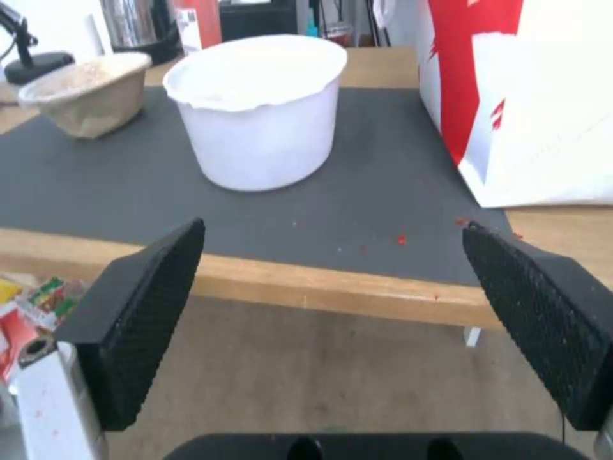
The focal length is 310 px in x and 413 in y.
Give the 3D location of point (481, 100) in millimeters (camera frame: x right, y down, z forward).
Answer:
(173, -96, 308)

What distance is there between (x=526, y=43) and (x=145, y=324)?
0.333 metres

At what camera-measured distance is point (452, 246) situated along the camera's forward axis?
0.298 metres

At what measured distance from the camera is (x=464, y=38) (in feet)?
1.003

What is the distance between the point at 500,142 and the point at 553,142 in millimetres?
48

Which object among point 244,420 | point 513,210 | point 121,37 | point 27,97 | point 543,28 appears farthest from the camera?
point 244,420

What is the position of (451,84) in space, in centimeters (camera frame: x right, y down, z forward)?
(15.7, -11.9, 33.8)

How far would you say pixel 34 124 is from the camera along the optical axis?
0.570 metres

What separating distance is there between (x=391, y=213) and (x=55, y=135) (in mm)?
568

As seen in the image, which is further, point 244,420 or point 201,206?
point 244,420

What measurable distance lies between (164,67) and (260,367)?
2.613 ft

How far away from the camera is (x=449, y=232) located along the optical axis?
31.2cm

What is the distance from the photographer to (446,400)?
1.048 metres

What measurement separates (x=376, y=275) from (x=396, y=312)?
0.030m

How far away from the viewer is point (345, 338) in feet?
3.967

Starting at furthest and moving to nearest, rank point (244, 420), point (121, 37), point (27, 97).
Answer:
point (244, 420)
point (121, 37)
point (27, 97)

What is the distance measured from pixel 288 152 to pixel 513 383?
114.4cm

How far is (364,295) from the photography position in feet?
0.881

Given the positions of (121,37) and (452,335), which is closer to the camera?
(121,37)

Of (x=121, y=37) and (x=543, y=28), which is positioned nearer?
(x=543, y=28)

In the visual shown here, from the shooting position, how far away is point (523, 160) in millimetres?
309

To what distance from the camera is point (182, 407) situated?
105.2cm

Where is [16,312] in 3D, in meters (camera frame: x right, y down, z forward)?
(-0.923, 0.197, 0.977)
